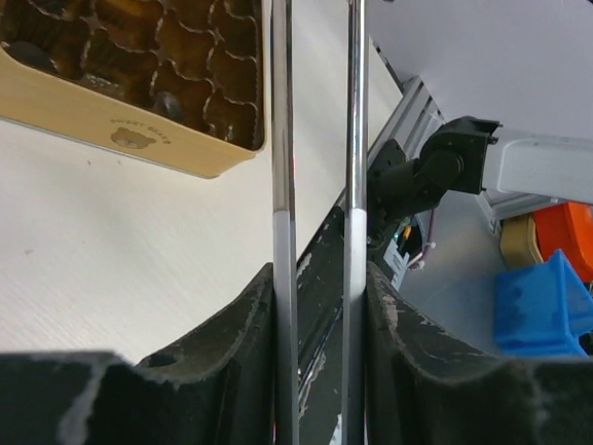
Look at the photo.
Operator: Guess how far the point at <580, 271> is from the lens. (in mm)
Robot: 764 mm.
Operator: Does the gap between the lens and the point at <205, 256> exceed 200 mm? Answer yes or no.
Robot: Yes.
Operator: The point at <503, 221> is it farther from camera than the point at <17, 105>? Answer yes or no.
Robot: Yes.
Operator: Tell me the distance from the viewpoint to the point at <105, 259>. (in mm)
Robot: 292 mm.
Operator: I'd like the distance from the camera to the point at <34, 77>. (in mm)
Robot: 237 mm.
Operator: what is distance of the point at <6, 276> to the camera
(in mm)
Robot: 252 mm.
